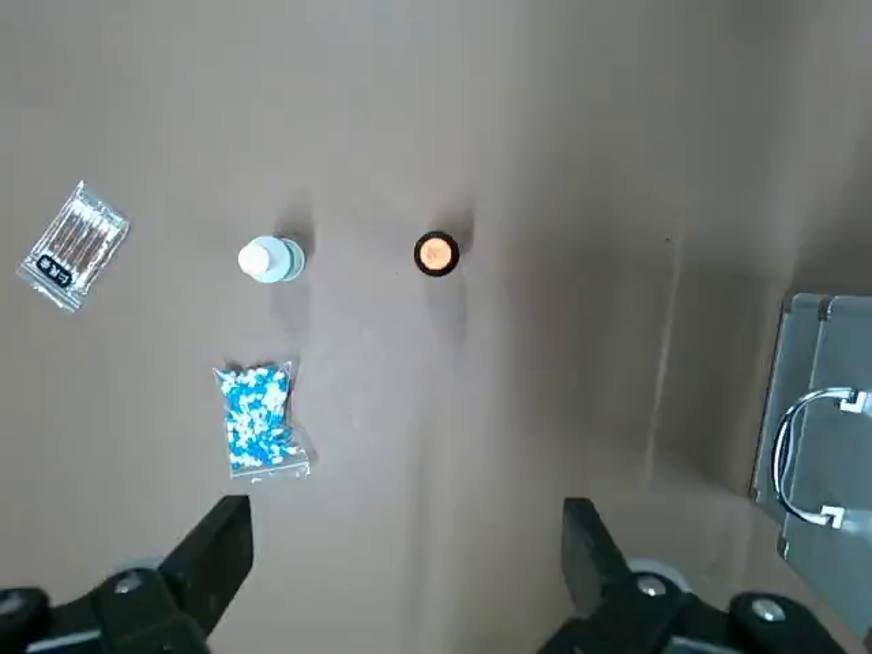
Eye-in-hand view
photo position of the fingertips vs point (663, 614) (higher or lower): higher
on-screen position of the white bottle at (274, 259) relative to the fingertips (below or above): above
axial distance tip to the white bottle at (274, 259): 14.4 inches
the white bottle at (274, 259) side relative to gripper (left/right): left
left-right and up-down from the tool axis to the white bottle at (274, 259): 6.2 inches left, 3.0 inches up
